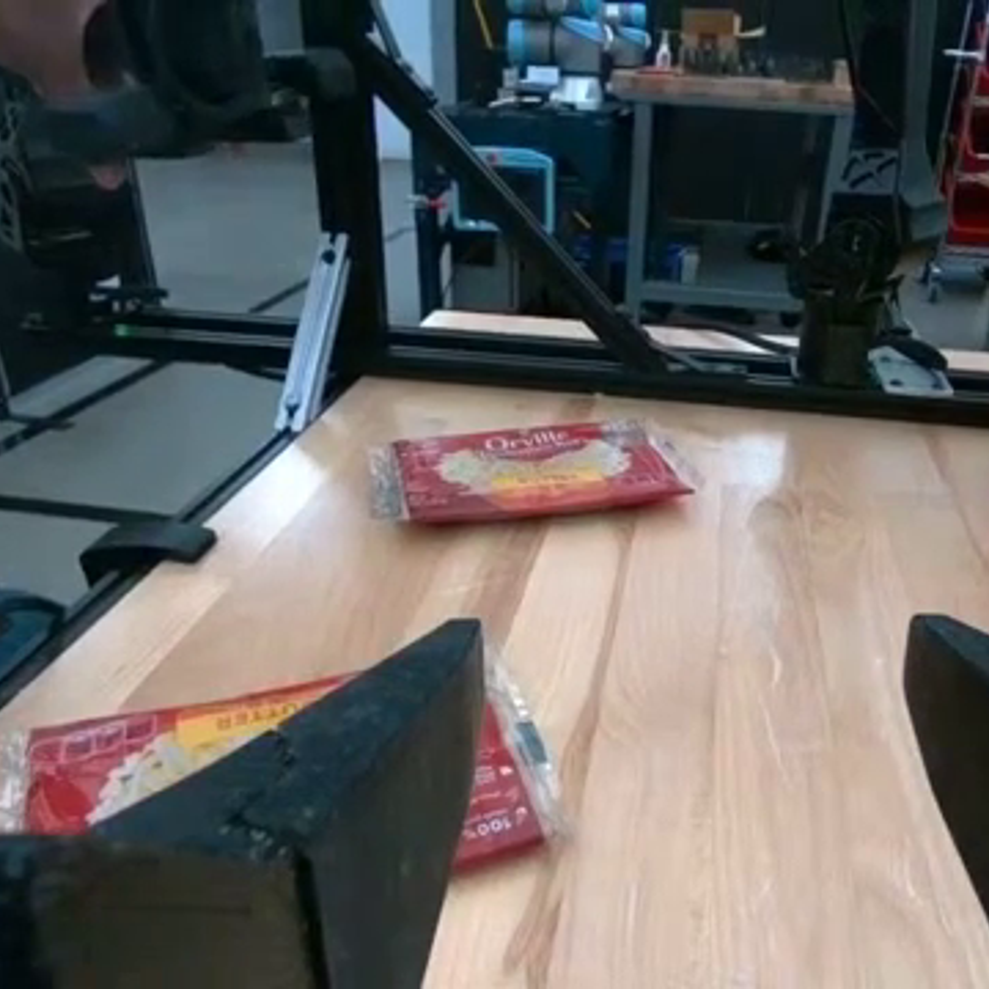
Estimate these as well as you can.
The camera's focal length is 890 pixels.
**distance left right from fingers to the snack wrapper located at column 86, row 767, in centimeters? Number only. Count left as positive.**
19

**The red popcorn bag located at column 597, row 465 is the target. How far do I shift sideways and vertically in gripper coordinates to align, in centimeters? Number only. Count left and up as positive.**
[2, -11]

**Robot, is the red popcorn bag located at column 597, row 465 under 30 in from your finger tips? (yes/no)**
yes

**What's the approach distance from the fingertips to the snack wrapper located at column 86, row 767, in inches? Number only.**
6

